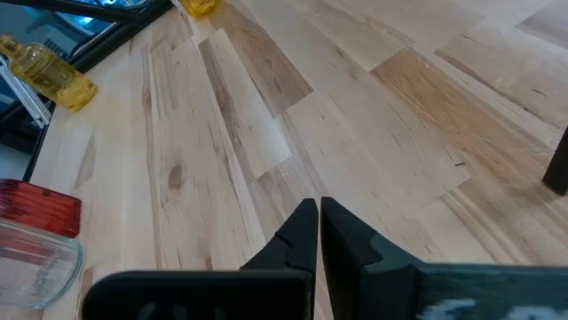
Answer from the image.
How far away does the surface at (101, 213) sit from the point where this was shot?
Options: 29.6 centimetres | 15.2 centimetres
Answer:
29.6 centimetres
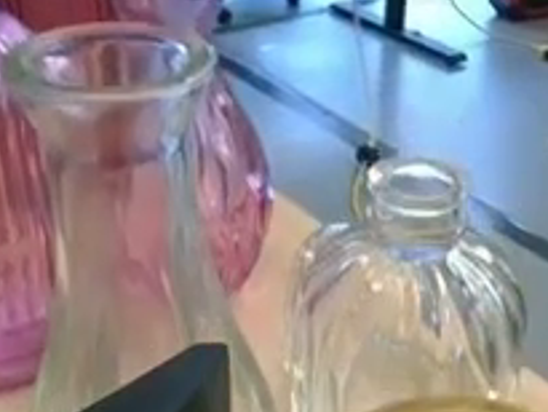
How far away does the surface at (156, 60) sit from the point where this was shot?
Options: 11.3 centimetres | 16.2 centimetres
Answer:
16.2 centimetres
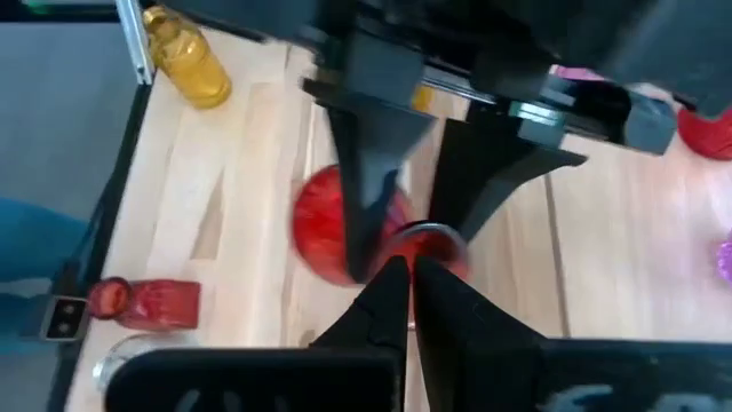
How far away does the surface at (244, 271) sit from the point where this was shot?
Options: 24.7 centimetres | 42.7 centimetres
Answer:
42.7 centimetres
